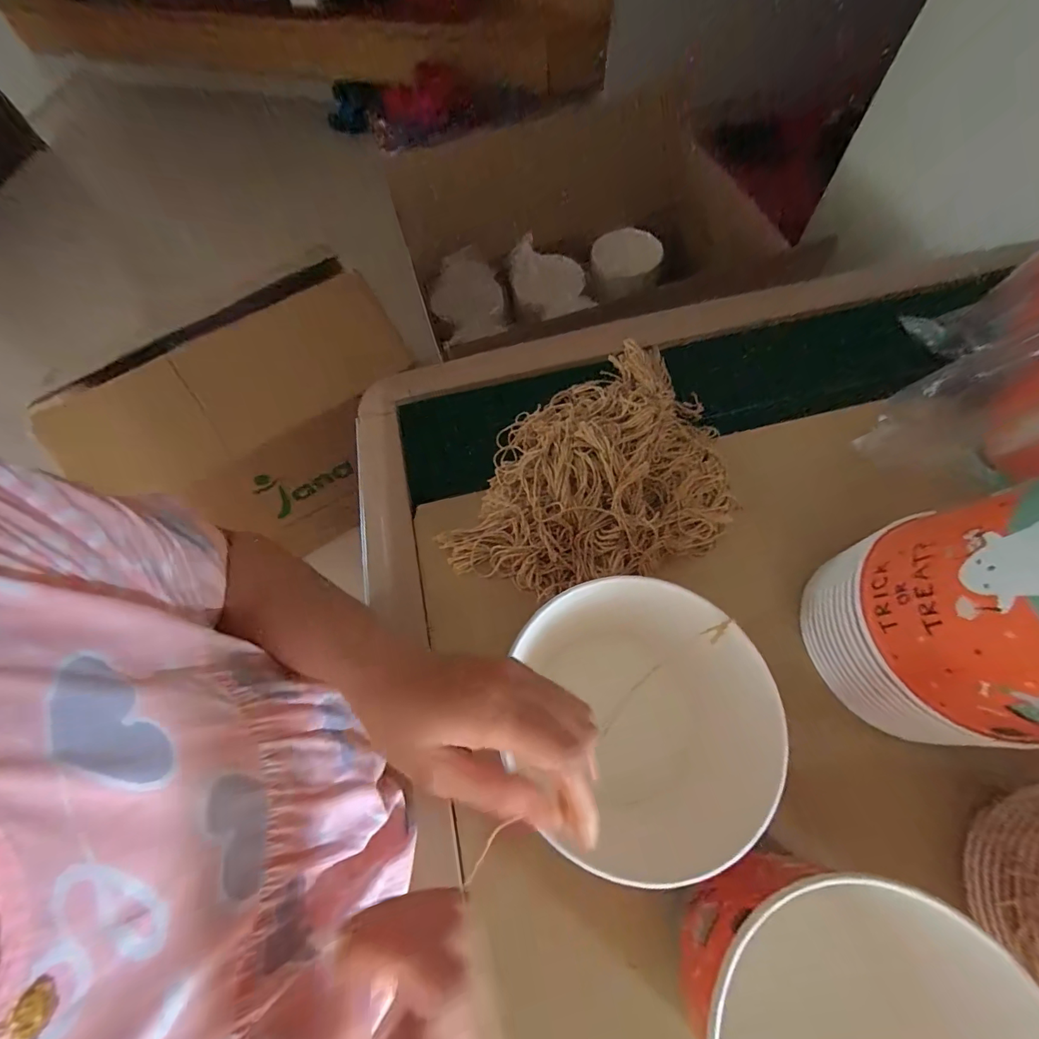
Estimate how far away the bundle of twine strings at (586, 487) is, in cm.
44.6
